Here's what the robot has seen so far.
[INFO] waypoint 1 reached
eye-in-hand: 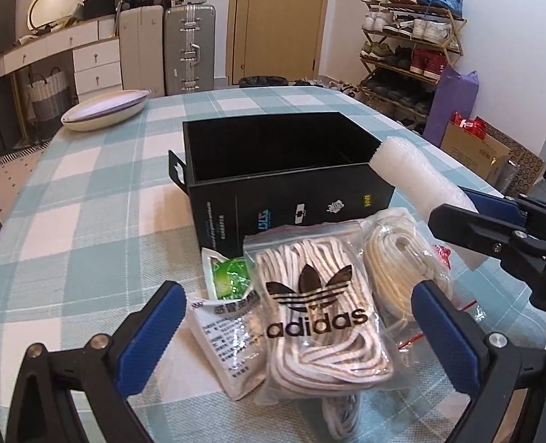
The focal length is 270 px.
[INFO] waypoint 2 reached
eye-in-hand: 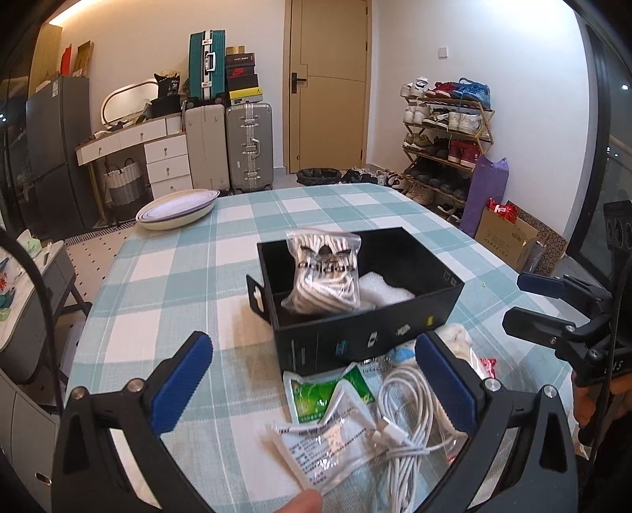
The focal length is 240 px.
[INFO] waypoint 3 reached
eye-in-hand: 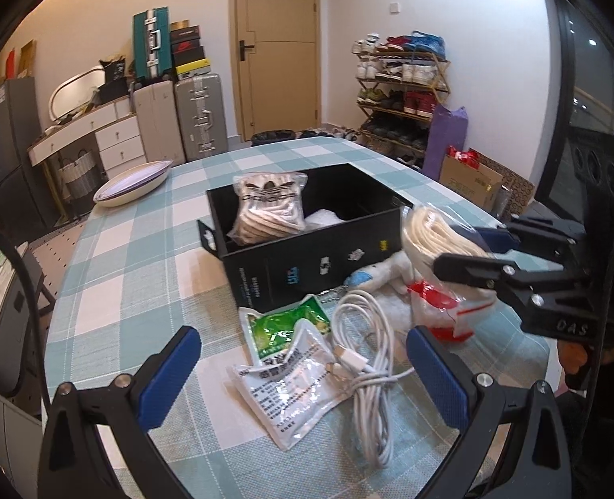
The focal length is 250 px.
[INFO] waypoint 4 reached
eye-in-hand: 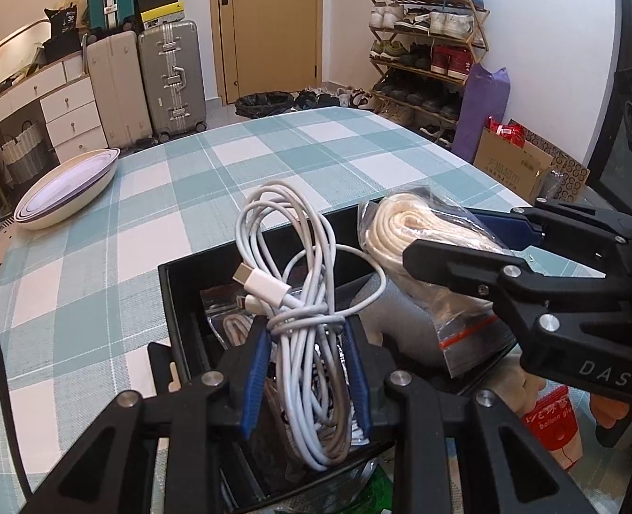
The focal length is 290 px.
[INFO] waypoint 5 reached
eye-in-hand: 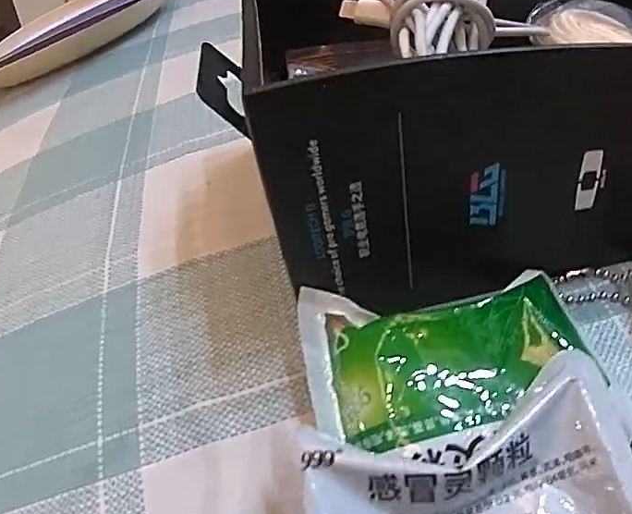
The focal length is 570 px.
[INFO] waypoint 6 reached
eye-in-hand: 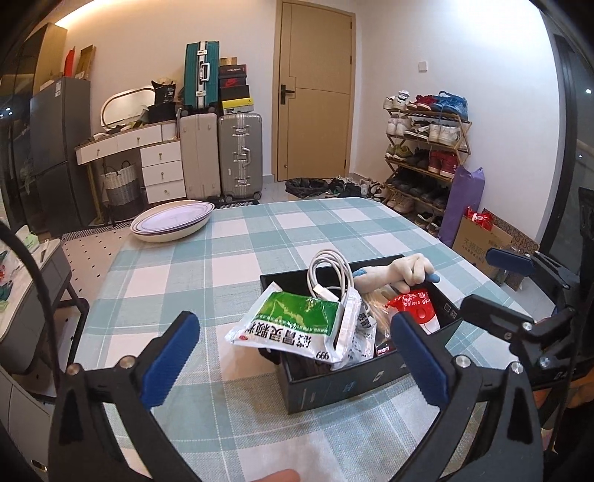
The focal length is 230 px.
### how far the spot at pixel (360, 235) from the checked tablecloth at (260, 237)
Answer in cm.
~20.5 centimeters

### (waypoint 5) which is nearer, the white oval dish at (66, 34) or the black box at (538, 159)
The black box is the nearer one.

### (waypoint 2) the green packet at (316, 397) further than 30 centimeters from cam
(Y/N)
N

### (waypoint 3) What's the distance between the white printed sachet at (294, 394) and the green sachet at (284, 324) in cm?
Approximately 5.6 centimeters.

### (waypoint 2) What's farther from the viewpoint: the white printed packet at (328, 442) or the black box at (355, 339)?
The black box.

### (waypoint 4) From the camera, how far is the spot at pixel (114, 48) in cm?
93.6 centimeters from the camera.

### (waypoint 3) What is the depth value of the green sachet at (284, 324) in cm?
The camera is 18.3 centimeters from the green sachet at (284, 324).

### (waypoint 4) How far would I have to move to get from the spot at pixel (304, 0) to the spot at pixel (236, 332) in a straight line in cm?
Somewhere around 259.7 centimeters.

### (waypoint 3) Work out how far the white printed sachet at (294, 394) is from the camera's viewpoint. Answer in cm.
14.4 centimeters.

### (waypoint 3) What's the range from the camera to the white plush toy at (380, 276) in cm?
That's 20.8 centimeters.

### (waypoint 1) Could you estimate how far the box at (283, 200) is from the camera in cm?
Its depth is about 19.6 centimeters.

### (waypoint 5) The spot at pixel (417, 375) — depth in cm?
Depth: 12.3 centimeters.

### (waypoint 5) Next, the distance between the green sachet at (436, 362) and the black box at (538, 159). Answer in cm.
Roughly 5.5 centimeters in a straight line.

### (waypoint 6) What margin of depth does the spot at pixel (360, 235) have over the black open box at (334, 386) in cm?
31.8 centimeters behind.

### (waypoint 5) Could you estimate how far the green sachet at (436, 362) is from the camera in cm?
Somewhere near 12.3 centimeters.

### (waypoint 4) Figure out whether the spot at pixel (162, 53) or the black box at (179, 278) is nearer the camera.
The black box at (179, 278) is in front.

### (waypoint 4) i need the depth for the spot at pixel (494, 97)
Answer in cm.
Estimated at 98.4 centimeters.

